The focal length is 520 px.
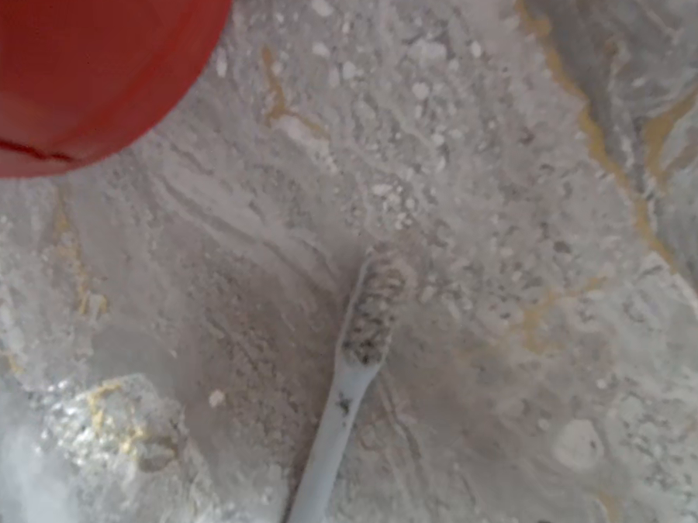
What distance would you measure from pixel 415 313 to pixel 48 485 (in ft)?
0.272

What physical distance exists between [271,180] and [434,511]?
0.240 feet

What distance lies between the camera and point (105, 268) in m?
0.102

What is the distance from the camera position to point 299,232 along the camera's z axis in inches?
4.11

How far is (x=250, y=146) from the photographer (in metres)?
0.102

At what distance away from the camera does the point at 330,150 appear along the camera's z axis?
0.340ft

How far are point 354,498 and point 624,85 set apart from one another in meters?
0.096

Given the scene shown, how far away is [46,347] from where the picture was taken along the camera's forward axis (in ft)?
0.335

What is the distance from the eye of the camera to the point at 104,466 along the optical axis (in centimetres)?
10.5

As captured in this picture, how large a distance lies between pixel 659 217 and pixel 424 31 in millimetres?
59

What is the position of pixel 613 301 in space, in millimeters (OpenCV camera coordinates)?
(54, 8, 111)

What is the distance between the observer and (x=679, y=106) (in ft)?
0.357

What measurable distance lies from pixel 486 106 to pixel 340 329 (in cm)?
5.1

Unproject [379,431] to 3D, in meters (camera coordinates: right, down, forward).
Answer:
(0.006, 0.033, 0.110)

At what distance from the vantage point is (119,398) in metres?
0.104

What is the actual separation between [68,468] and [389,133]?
0.092 m

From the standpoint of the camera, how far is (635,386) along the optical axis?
0.372ft

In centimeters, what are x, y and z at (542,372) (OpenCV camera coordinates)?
(3.9, 2.2, 11.1)
